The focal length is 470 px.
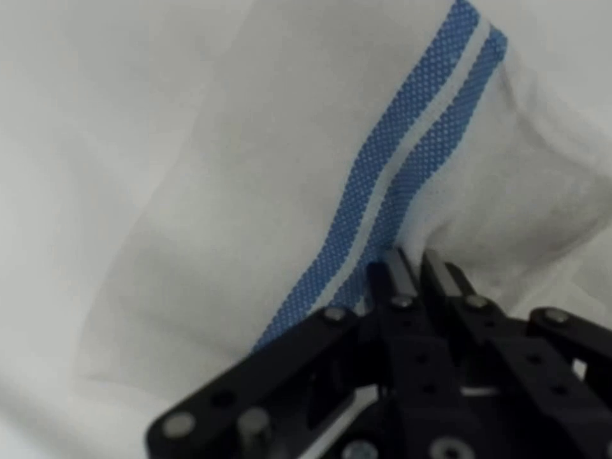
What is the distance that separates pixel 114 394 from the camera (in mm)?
192

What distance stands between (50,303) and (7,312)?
0.016 meters

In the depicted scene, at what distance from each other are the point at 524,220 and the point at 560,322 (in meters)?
0.056

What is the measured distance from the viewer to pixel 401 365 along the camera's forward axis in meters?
0.095

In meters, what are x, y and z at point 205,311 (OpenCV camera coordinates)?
(-0.038, 0.031, 0.178)

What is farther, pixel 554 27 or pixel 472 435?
pixel 554 27

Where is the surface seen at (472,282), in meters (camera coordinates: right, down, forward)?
(0.062, 0.020, 0.172)

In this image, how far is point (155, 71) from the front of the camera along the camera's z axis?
169mm

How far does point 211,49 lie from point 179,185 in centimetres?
5.0

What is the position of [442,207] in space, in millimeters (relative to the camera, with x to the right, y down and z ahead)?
(48, -8, 162)

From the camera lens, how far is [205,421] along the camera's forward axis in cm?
8.5

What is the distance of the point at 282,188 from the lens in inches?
6.68

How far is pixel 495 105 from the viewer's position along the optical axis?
0.520 feet

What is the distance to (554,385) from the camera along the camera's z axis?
89 mm

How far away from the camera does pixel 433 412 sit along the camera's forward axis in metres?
0.080

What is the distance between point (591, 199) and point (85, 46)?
187mm

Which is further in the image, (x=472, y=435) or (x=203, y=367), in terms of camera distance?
(x=203, y=367)

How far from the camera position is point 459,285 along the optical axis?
0.142 metres

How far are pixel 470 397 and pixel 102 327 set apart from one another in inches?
5.66

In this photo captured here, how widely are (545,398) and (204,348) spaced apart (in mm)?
129

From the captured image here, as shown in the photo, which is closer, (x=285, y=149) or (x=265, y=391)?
(x=265, y=391)
